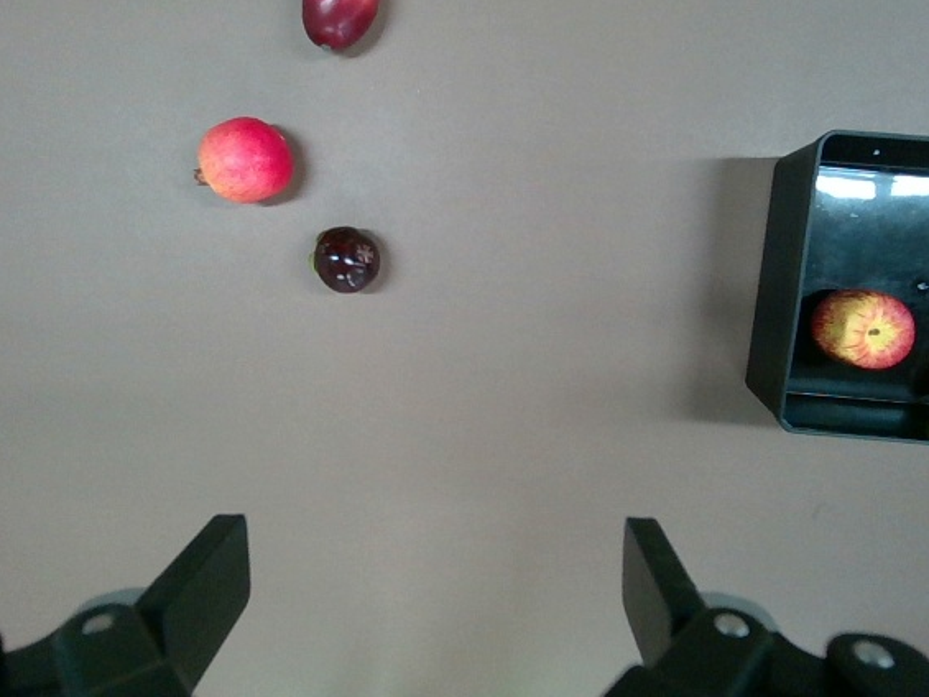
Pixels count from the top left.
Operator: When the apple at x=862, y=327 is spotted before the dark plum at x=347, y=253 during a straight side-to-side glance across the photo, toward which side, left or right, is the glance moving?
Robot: left
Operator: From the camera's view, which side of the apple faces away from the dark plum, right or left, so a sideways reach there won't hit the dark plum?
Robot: right
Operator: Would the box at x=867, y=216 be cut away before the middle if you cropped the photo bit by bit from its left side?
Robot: no
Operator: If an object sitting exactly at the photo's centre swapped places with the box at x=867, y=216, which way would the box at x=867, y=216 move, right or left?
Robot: left
